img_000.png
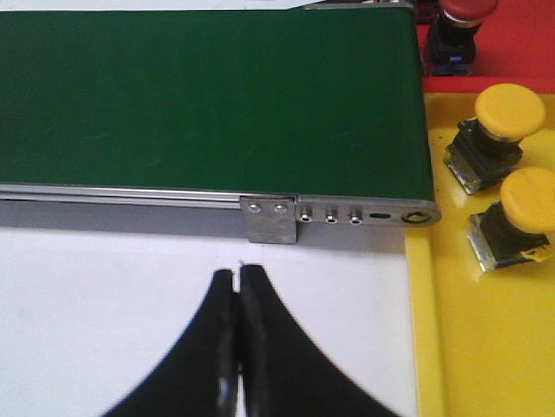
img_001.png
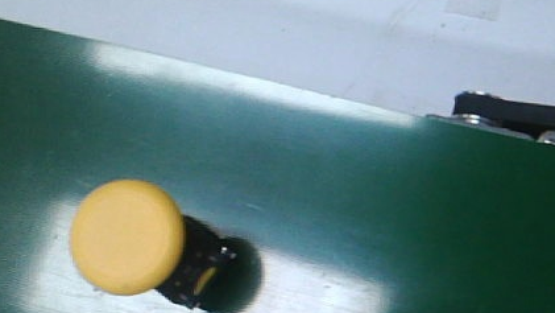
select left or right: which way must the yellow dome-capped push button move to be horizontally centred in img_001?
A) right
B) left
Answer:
A) right
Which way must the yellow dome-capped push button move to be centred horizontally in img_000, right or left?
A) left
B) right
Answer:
A) left
